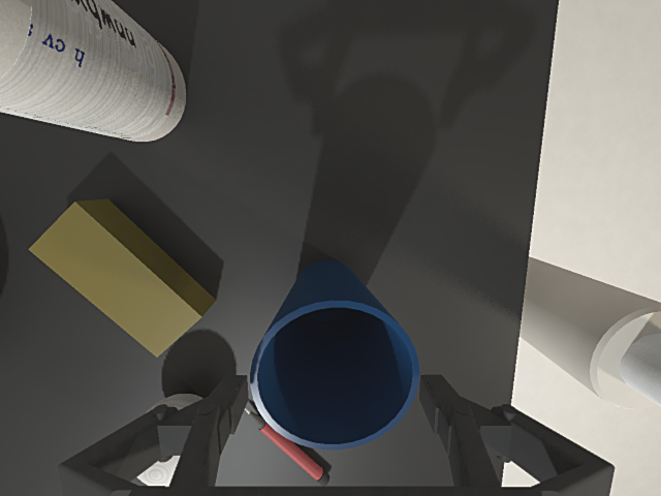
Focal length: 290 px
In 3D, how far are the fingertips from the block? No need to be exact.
It's 0.15 m.
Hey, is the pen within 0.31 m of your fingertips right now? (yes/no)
Yes.
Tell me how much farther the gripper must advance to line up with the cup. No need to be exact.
Looks like 0.06 m.
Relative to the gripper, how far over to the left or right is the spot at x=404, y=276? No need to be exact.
Best guess: 0.05 m right.
